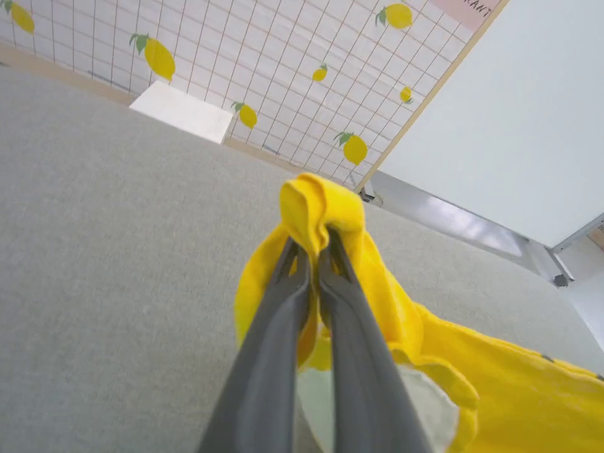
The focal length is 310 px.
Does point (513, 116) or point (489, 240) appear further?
point (489, 240)

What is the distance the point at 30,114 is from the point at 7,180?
10.3 cm

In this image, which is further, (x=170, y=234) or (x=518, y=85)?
(x=518, y=85)

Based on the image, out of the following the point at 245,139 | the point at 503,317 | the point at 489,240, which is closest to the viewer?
the point at 503,317

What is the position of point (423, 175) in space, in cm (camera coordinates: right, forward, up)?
(49.9, 125.9, 21.2)

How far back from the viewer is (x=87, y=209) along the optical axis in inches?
10.19

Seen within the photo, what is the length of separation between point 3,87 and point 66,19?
1.960 feet

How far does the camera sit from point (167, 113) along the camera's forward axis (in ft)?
2.489

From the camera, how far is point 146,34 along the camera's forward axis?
0.738m

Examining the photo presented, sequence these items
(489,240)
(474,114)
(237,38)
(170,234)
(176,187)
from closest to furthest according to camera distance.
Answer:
(170,234), (176,187), (237,38), (474,114), (489,240)

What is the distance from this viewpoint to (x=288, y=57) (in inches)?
30.34

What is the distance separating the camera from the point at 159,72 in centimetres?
80.5

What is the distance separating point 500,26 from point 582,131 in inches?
22.27

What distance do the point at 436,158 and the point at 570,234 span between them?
2.956 ft

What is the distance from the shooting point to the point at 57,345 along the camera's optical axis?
19.2 centimetres

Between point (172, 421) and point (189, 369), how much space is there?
33 mm

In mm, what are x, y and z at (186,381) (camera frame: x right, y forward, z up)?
(-79, 211, -106)

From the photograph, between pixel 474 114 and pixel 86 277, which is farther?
pixel 474 114

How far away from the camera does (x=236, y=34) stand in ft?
2.412

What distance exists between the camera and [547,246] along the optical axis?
5.104ft

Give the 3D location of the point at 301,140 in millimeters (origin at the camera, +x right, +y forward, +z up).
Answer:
(-2, 943, 267)

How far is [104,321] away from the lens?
21.2 cm

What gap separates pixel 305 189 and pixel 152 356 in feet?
0.617
